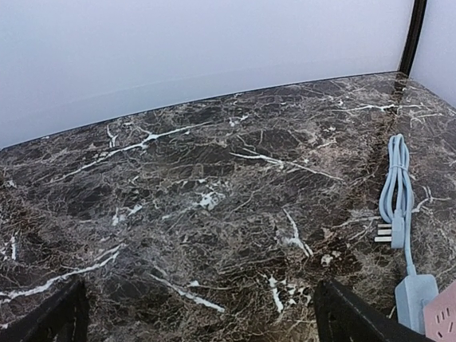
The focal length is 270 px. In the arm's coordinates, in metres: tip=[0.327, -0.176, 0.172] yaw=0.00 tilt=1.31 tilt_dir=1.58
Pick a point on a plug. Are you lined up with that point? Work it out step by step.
Plug: at (391, 232)
Where the gripper would land if it went straight down: below the image
Error right in the image ≈ 0.208 m
Error up in the image ≈ 0.097 m
Image right, in the arm's axes = (cos(yaw), sin(yaw)) = (cos(0.00), sin(0.00)) = (1.000, 0.000)
Image up, in the arm's axes = (-sin(yaw), cos(yaw)) = (0.000, 1.000)
Move = error right × image right + error up × image up = 0.208 × (1.000, 0.000) + 0.097 × (0.000, 1.000) = (0.208, 0.097) m
New position = tip + move = (0.327, -0.176) + (0.208, 0.097) = (0.535, -0.079) m
Length of the move = √(0.208² + 0.097²) = 0.230 m
Lined up (within 0.02 m)? 0.230 ≥ 0.02, so no
